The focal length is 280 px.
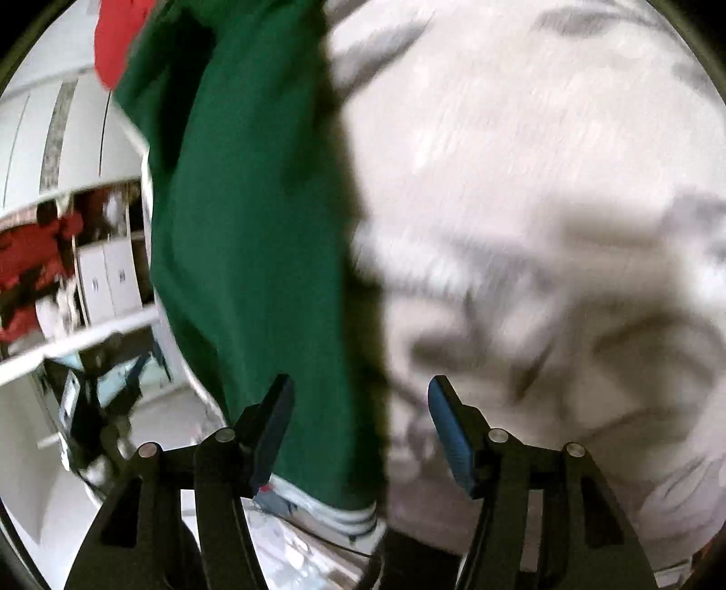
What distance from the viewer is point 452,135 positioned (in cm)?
10.3

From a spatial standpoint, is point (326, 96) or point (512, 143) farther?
point (326, 96)

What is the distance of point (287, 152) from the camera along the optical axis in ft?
0.439

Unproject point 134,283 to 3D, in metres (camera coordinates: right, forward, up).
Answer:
(-1.272, 1.180, 0.143)

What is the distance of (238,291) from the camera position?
17.8 centimetres

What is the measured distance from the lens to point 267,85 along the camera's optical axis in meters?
0.124

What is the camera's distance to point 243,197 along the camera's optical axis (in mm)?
156

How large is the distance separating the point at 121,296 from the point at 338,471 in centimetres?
164.5

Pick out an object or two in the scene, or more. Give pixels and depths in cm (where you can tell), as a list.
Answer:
- garment (254, 218): 15.6 cm
- blanket (544, 226)

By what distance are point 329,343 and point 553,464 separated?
0.415 ft

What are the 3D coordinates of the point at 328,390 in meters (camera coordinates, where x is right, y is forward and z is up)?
(-0.020, 0.165, -0.050)

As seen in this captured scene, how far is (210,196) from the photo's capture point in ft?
0.588

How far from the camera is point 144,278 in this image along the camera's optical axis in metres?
1.215

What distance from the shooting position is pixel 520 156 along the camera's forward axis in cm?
8.9

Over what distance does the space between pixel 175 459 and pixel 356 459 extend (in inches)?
5.54

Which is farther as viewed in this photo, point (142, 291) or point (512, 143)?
point (142, 291)

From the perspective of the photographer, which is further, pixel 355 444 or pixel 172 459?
pixel 355 444
